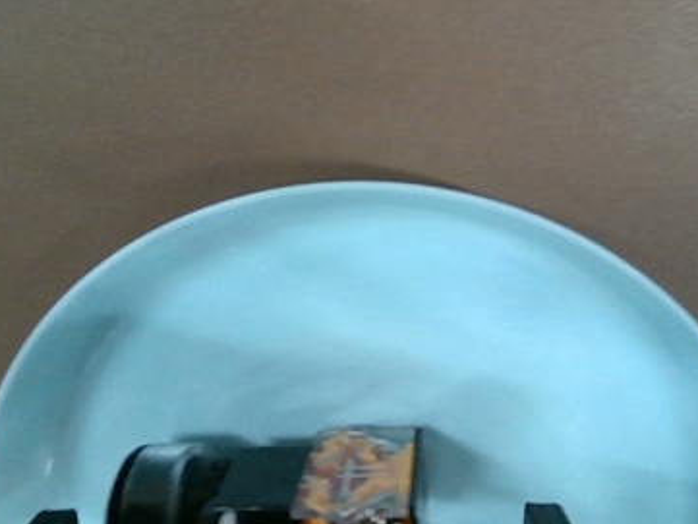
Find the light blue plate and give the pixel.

(x=503, y=327)

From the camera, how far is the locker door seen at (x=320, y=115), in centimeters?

no locker door in this image

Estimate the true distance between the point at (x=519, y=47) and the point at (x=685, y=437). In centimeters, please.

10 cm

